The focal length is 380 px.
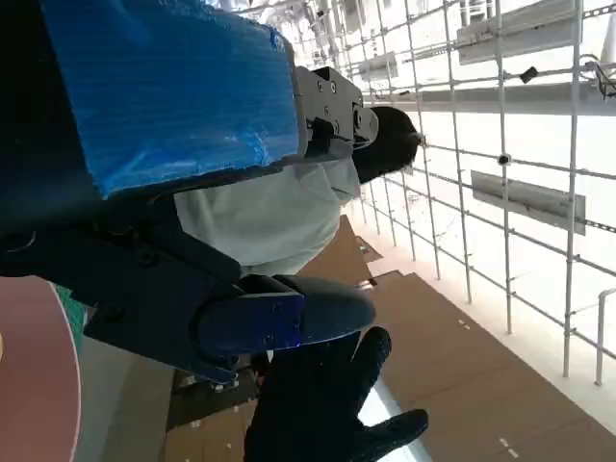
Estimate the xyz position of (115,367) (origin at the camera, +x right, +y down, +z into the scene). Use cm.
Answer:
(-117.1, 81.7, 228.7)

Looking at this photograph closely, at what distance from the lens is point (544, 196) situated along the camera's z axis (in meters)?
3.030

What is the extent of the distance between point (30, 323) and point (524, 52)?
3.308m

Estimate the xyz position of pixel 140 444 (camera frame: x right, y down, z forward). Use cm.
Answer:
(-102.8, 130.0, 230.4)

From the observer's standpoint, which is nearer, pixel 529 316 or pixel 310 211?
pixel 310 211

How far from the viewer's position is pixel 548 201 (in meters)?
3.006

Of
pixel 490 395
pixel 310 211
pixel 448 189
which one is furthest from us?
pixel 448 189

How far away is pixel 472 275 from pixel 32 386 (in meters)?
4.291

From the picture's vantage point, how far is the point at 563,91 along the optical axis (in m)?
2.509

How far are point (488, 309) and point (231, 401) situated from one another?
8.455 ft

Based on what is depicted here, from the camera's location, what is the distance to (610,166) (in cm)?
251.0

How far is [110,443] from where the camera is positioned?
1.969m

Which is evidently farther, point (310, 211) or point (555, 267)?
point (555, 267)

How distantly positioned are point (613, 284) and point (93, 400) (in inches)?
135.32

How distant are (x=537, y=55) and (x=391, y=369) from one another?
2.622 meters

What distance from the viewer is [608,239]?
2668mm

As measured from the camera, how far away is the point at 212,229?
0.861 meters

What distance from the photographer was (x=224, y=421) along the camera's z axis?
2.807 meters

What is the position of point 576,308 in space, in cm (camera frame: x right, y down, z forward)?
(217.1, 60.6, 301.2)

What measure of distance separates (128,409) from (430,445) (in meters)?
1.952

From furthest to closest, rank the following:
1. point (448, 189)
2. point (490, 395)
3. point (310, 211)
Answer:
1. point (448, 189)
2. point (490, 395)
3. point (310, 211)

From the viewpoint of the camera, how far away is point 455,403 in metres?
2.726
